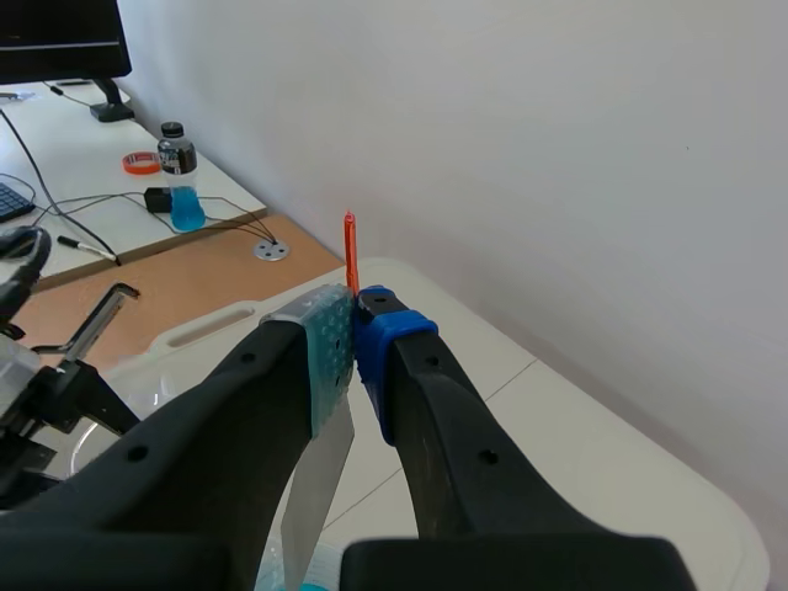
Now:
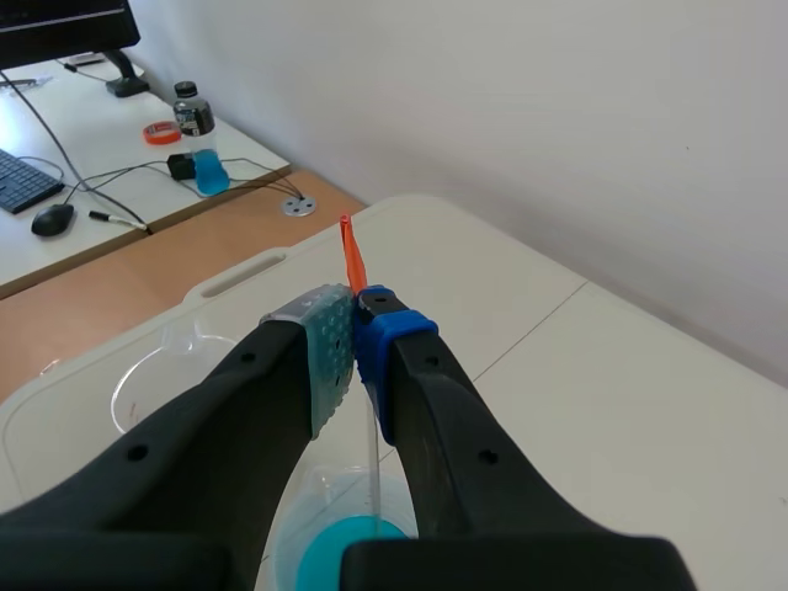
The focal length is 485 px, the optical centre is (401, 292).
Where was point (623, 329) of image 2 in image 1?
[566, 407]
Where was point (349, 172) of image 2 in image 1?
[323, 223]
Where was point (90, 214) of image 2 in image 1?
[59, 239]
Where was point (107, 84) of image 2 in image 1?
[91, 108]
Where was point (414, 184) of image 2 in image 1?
[385, 242]
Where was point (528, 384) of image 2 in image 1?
hidden
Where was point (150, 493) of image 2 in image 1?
on the gripper
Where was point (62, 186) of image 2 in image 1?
[32, 207]
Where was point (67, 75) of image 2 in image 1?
[51, 96]
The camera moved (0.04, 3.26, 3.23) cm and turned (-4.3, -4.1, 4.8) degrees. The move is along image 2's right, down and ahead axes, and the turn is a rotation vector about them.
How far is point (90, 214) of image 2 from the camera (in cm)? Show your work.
In image 1: (59, 239)
Lens distortion: small
With the camera's turn undone = (59, 239) rotated by (4.3, 4.1, -4.8) degrees = (101, 232)
Shift in y = 232 − 214 = 18 px
Pixels from centre = 232 − 292 = -60 px
Depth = (focal length × move down − pixels from centre × move ahead) ÷ shift = (485 × 3.26 − (-60) × 3.23) ÷ 18 = (1581.1 − (-193.8)) ÷ 18 = 1774.9 ÷ 18 = 98.6 cm
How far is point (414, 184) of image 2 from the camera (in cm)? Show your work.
In image 1: (385, 242)
Lens distortion: small
With the camera's turn undone = (385, 242) rotated by (4.3, 4.1, -4.8) degrees = (414, 205)
Shift in y = 205 − 184 = 21 px
Pixels from centre = 205 − 292 = -87 px
Depth = (focal length × move down − pixels from centre × move ahead) ÷ shift = (485 × 3.26 − (-87) × 3.23) ÷ 21 = (1581.1 − (-281.01)) ÷ 21 = 1862.11 ÷ 21 = 88.7 cm
